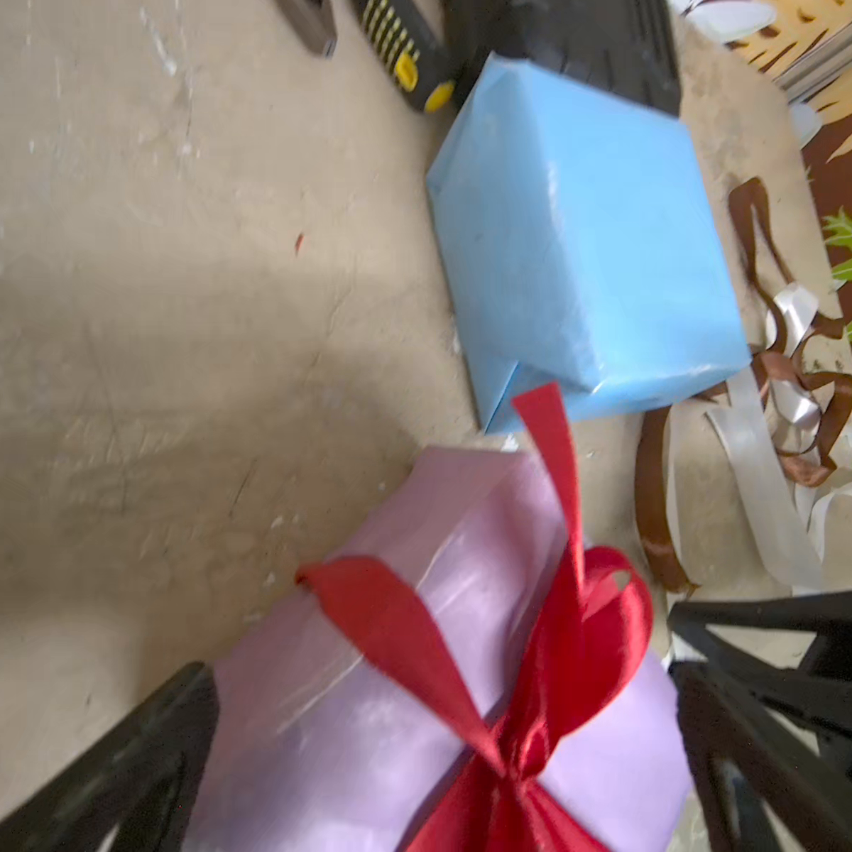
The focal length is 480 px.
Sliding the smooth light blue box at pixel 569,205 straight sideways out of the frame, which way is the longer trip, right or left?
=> Left.
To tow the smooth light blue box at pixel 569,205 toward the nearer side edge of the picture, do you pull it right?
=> Yes.
